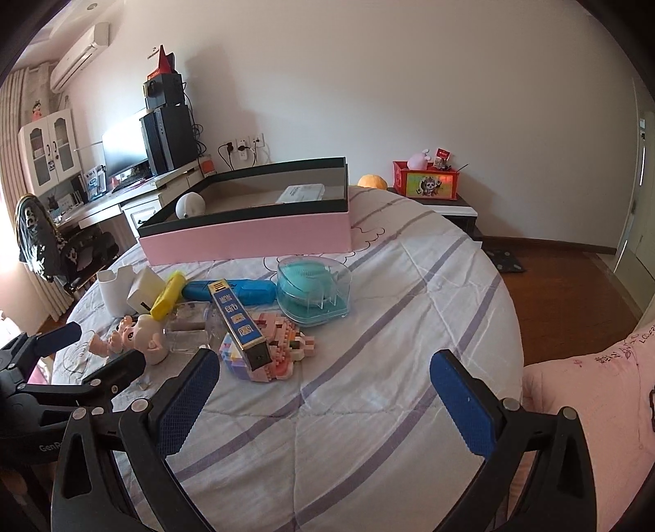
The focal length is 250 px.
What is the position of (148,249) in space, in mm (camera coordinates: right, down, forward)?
(-242, -43, 288)

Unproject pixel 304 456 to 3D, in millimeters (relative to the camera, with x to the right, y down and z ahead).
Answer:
(-10, 94, 110)

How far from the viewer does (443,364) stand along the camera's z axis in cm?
9.3

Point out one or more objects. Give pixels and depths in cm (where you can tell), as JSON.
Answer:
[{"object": "clear case", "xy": [314, 291]}, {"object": "long blue box", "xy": [239, 323], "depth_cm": 14.4}, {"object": "red box", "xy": [426, 184], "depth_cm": 116.1}, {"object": "striped white cloth", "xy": [388, 327], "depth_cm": 17.9}, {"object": "pig doll", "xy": [138, 335], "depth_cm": 15.1}, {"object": "blue highlighter", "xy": [240, 291]}]

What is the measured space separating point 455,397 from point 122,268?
0.29 meters

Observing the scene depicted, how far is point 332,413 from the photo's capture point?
0.13 meters

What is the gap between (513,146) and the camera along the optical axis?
3.599ft

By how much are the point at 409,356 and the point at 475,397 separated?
8.9 cm

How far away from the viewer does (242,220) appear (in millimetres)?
257

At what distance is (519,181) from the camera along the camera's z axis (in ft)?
4.02

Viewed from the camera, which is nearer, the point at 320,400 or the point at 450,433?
the point at 450,433

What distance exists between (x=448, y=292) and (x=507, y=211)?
1.73m

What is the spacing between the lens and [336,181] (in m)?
0.45

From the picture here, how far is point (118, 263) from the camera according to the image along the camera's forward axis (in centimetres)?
32.0

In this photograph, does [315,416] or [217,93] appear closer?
[315,416]

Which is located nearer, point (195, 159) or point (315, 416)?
point (315, 416)

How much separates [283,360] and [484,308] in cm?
16.2

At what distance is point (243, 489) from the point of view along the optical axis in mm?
93
